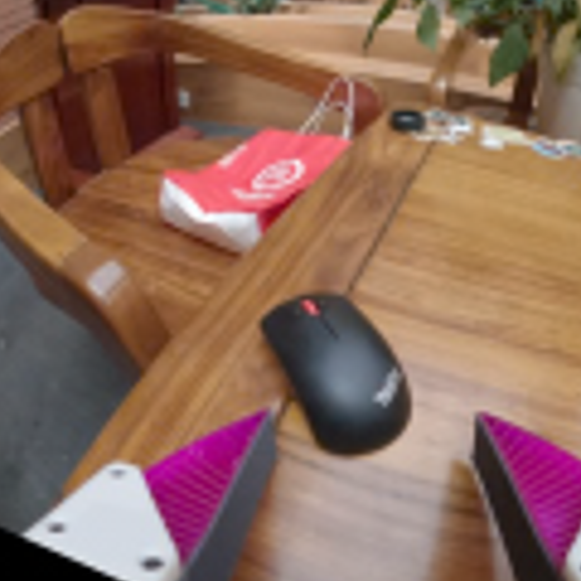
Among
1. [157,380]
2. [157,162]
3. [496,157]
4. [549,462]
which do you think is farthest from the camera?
[157,162]

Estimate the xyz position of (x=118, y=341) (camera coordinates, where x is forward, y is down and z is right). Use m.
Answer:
(0.341, 0.044, -0.149)

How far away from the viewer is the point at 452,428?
0.654 ft

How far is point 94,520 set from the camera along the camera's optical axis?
3.34 inches

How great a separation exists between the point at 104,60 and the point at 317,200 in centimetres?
68.2

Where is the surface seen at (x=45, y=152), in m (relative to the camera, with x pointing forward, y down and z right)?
(0.687, -0.250, -0.491)

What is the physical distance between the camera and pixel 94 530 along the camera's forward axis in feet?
0.265

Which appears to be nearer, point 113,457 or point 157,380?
point 113,457

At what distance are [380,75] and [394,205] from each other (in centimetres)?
138.1

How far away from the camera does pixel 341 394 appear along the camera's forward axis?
0.642ft

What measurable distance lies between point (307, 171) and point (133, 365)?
0.397m

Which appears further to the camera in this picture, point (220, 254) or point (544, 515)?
point (220, 254)

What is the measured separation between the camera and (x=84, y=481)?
0.603 ft

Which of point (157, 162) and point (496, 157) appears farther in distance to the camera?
point (157, 162)

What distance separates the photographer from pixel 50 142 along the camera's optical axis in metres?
0.692

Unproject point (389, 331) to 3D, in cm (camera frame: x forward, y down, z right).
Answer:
(25.2, 2.5, 5.9)

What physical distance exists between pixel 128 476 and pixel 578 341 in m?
0.267

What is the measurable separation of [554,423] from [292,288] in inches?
7.25

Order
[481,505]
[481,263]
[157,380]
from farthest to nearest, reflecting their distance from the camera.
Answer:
[481,263] > [157,380] > [481,505]

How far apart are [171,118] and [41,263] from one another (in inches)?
56.61

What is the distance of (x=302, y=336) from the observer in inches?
8.70

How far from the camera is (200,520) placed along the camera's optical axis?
95 millimetres

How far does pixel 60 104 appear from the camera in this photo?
129.3 cm
